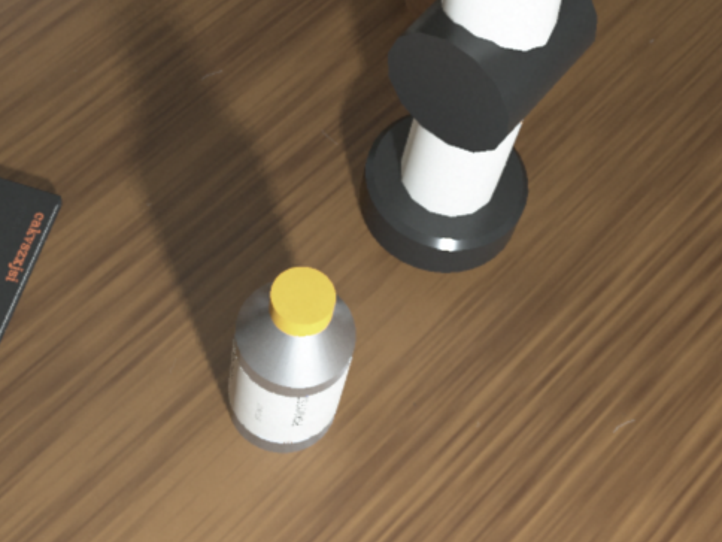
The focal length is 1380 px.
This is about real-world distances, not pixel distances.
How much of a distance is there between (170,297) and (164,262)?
23 mm

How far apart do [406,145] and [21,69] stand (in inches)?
9.47

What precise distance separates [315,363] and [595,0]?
380mm

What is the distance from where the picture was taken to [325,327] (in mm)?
647

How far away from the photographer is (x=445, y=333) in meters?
0.777

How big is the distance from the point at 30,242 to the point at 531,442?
296 millimetres

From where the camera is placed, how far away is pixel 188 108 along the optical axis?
32.53 inches

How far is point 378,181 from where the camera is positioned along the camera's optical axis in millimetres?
777

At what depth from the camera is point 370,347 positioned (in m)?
0.767

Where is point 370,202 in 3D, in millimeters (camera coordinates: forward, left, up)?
(779, -5, 39)

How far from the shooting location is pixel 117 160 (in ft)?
2.633

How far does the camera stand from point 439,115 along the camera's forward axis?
0.683 m

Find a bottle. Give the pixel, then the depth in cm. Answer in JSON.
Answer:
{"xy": [290, 362], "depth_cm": 64.8}

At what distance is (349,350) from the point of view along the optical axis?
0.665m

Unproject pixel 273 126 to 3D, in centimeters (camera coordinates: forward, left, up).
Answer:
(82.8, 5.2, 8.7)
